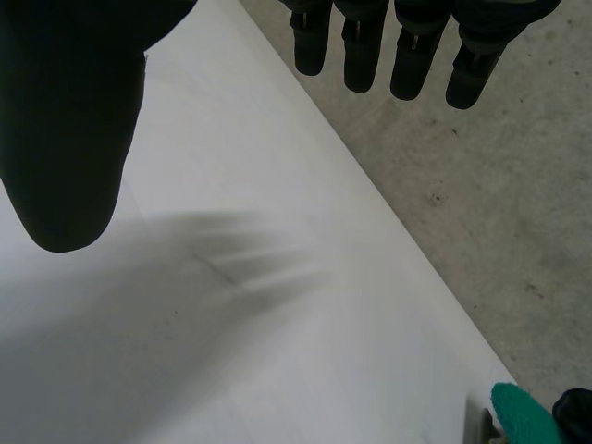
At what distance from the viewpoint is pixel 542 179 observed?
1.841 ft

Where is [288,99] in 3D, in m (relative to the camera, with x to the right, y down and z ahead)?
(-0.008, -0.200, 0.611)

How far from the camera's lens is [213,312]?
20.8 cm

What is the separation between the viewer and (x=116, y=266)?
181 millimetres

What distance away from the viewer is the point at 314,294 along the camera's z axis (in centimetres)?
29.4

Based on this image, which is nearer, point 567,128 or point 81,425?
point 81,425

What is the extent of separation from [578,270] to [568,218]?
79mm

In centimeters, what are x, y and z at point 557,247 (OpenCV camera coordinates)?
(40.6, 4.4, 55.4)

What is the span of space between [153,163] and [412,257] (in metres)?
0.447

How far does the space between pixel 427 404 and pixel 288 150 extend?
1.013 feet

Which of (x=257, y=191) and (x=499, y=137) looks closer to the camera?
(x=257, y=191)

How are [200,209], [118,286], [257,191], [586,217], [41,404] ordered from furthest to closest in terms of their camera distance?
[586,217] → [257,191] → [200,209] → [118,286] → [41,404]

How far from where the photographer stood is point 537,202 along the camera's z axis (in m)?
0.565

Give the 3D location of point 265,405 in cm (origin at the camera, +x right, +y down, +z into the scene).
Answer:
(-1.5, 9.9, 19.3)

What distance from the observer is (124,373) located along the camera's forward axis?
15.3cm

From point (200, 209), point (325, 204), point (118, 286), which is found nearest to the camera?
point (118, 286)

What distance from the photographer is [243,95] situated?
1.507 feet

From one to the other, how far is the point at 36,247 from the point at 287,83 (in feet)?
1.956

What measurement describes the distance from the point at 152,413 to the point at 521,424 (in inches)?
11.35

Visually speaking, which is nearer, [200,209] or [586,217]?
[200,209]

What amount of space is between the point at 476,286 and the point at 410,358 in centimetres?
33.4

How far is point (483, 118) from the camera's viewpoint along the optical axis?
1.973 ft

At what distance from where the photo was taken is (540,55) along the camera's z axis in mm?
557
